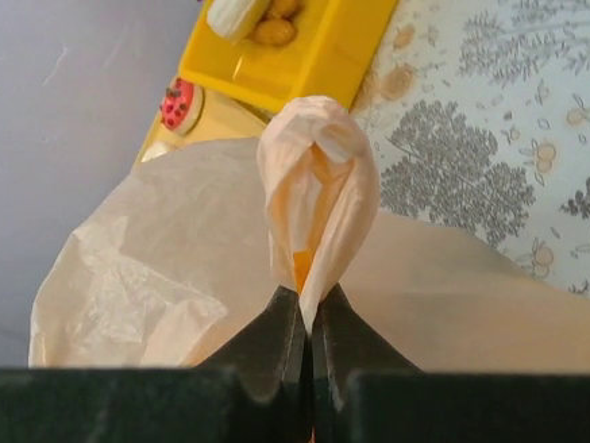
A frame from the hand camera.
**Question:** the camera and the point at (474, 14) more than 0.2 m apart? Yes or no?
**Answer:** Yes.

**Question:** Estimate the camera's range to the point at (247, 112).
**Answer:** 55.3 cm.

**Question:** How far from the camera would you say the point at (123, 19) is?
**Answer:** 70.5 cm.

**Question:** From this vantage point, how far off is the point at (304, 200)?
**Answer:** 11.5 cm.

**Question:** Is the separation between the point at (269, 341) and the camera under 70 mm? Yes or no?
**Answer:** No.

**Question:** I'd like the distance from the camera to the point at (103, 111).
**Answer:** 73.0 cm.

